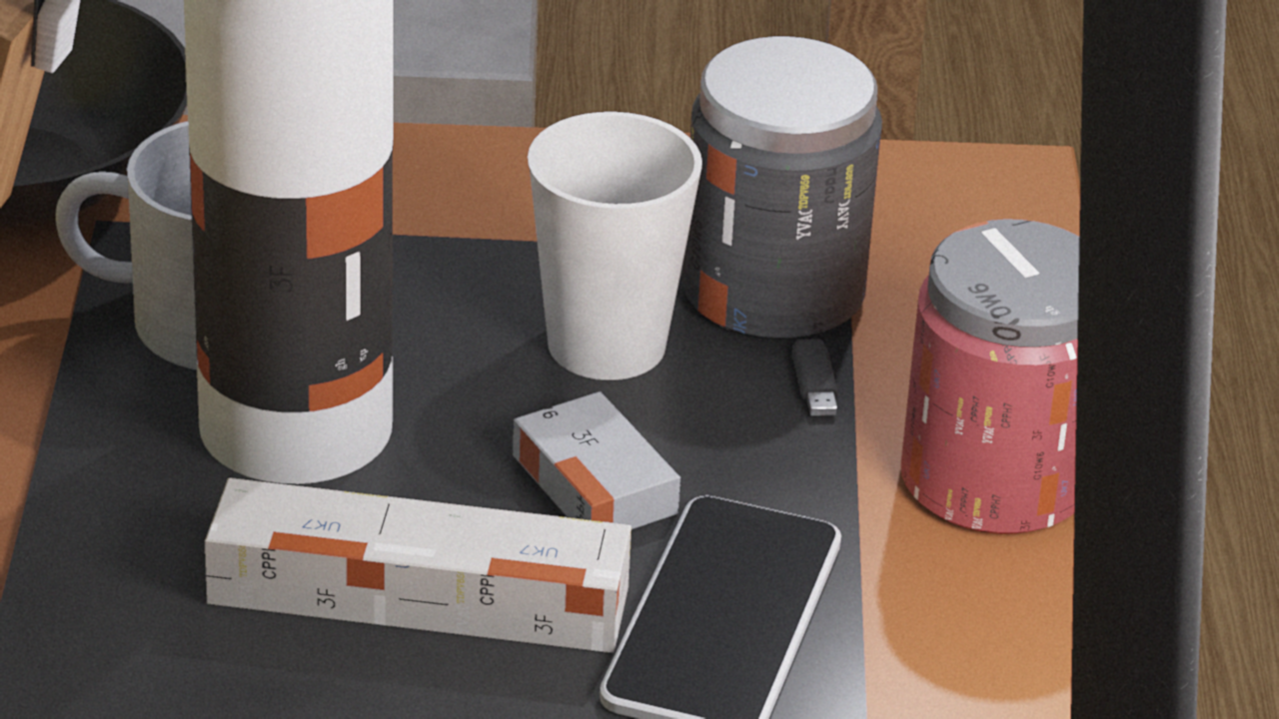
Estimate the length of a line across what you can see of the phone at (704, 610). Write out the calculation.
Real span: about 7.3 cm
Opposite edges: (647, 587), (797, 649)
Span in the image = sqrt((797 - 647)^2 + (649 - 587)^2) = 162 px
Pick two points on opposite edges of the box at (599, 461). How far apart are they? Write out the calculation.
Real span: about 5.1 cm
Opposite edges: (555, 503), (635, 429)
Span in the image = sqrt((635 - 555)^2 + (503 - 429)^2) = 109 px
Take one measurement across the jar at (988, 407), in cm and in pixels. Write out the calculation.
Real span: about 13.9 cm
Opposite edges: (986, 532), (992, 221)
Span in the image = sqrt((992 - 986)^2 + (532 - 221)^2) = 311 px
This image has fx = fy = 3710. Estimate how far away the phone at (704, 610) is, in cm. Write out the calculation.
Depth = focal length * real span / span in the image = 3710 * 7.3 / 162 = 167.2 cm
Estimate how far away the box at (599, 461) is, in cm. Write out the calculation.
Depth = focal length * real span / span in the image = 3710 * 5.1 / 109 = 173.6 cm
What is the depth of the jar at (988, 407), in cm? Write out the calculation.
Depth = focal length * real span / span in the image = 3710 * 13.9 / 311 = 165.8 cm
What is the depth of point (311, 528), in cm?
158.5
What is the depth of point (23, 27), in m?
1.369
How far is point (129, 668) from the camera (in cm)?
156.2
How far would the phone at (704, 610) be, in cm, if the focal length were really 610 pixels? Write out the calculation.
Depth = focal length * real span / span in the image = 610 * 7.3 / 162 = 27.5 cm
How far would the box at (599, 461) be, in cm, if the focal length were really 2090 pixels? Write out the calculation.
Depth = focal length * real span / span in the image = 2090 * 5.1 / 109 = 97.8 cm
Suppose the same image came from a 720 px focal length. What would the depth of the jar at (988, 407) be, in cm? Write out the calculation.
Depth = focal length * real span / span in the image = 720 * 13.9 / 311 = 32.2 cm
